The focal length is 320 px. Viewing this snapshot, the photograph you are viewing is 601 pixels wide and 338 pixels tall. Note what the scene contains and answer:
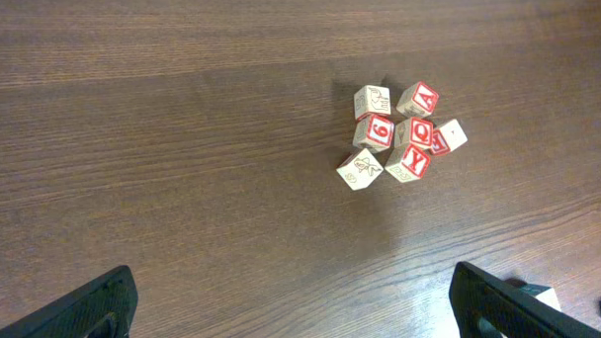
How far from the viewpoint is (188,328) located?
10.99 inches

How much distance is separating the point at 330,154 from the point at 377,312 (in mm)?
175

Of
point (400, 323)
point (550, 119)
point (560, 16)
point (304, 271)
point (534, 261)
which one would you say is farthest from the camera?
point (560, 16)

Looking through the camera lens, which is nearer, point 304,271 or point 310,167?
point 304,271

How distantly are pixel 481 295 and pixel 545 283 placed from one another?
17.95 inches

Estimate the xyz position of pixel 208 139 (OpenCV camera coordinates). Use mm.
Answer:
(-92, -29, 317)

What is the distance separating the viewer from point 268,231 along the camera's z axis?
31.8 cm

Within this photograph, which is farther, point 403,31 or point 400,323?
point 403,31

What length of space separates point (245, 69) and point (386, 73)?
17.8cm

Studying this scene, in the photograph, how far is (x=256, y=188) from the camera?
1.060ft

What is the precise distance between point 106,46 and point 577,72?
693mm

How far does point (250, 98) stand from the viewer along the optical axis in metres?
0.340

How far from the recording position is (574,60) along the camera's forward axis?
54.3cm

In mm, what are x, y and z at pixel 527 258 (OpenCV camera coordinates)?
(298, 117, 422)

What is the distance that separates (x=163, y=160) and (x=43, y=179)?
9.6cm

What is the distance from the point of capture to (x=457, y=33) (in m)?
0.461

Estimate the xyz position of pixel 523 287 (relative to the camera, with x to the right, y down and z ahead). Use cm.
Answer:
(28.0, 14.8, 40.3)

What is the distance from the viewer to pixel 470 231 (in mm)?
399

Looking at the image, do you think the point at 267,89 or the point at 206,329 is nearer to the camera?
the point at 206,329

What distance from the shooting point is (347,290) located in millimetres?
333

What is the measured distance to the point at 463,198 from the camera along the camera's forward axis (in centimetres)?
40.6

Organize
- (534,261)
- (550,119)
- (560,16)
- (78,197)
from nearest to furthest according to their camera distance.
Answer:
(78,197), (534,261), (550,119), (560,16)

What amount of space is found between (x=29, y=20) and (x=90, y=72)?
69 mm
